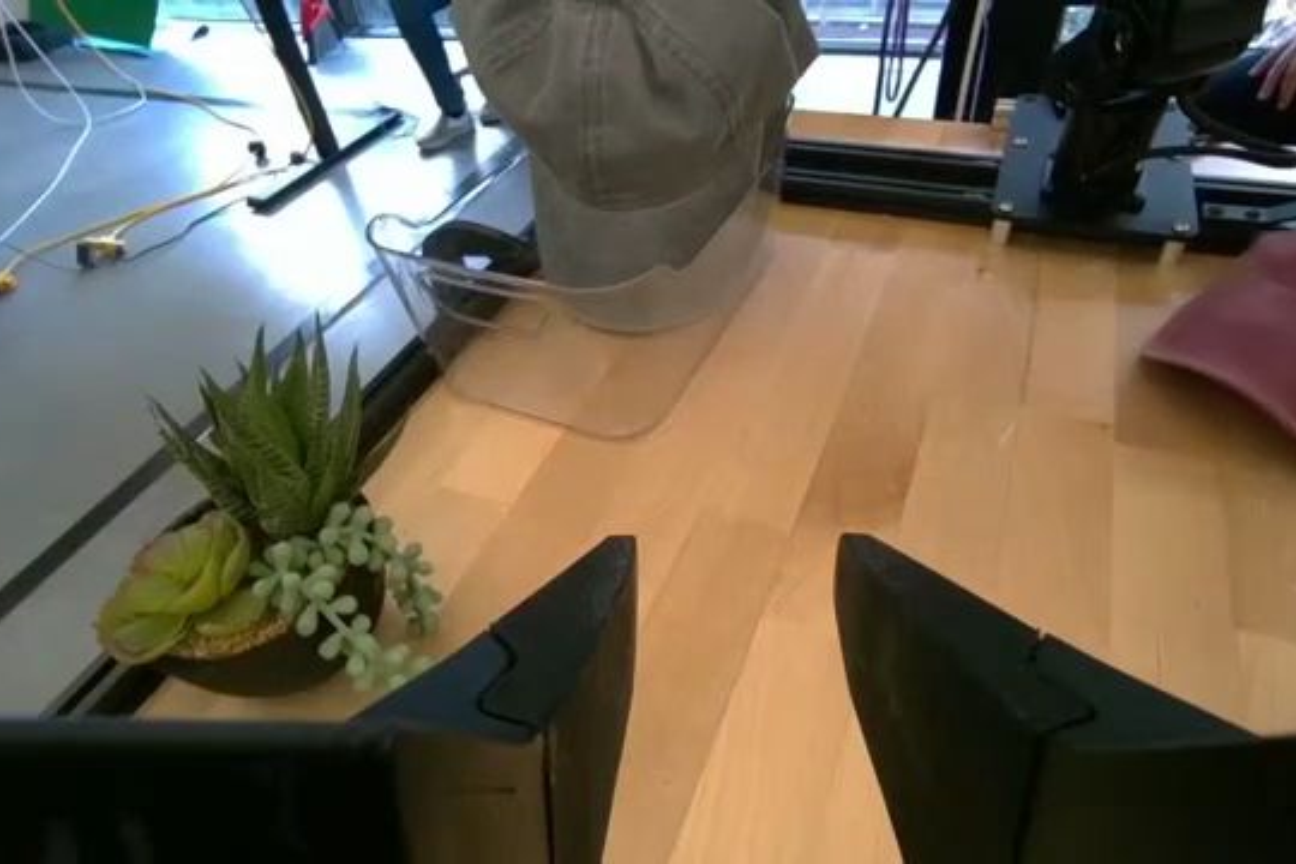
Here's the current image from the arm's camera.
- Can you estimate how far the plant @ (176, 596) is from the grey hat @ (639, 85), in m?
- 0.340 m
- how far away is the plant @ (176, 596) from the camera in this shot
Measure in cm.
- 28.8 cm
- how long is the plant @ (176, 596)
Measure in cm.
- 6.2 cm
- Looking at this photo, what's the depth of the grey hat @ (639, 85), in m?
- 0.433 m
